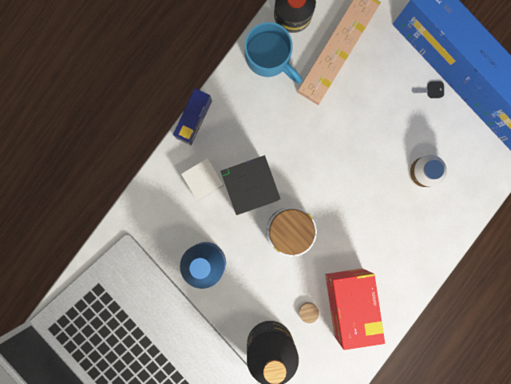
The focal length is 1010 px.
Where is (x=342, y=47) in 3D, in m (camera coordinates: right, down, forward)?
(0.139, -0.232, 1.627)

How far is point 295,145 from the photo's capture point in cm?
165.7

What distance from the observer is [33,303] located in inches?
94.09

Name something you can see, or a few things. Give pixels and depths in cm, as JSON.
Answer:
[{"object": "jar", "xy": [291, 231], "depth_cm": 154.9}, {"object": "box", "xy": [338, 50], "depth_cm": 162.6}]

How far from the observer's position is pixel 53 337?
5.365ft

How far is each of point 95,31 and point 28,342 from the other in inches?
41.03

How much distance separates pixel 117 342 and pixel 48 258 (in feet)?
2.650

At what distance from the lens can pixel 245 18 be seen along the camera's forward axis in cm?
240.9

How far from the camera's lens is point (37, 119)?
2.400 metres

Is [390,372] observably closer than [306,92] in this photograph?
No

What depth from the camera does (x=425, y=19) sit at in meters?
1.485

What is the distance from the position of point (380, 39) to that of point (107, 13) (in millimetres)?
948

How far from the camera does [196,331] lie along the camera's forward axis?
5.370 feet

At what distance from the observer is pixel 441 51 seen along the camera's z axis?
1.545 metres

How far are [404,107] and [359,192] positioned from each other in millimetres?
157

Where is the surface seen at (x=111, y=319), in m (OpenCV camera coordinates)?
(-0.233, 0.206, 1.635)

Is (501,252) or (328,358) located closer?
(328,358)

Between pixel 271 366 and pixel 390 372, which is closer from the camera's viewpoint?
pixel 271 366
